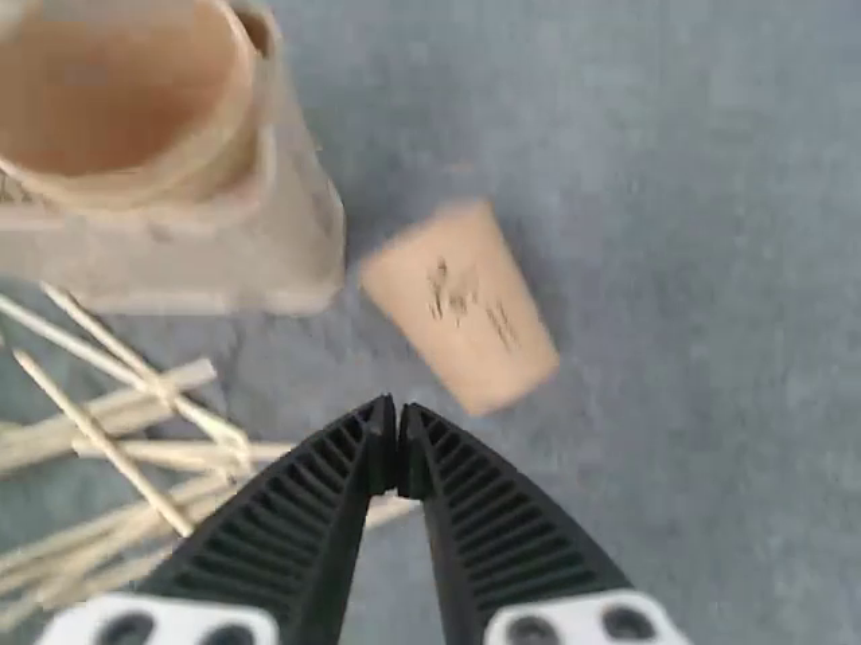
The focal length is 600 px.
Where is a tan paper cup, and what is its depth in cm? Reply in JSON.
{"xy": [447, 281], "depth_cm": 26.7}
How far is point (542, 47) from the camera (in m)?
0.376
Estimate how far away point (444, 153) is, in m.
0.356
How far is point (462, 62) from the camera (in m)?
0.373
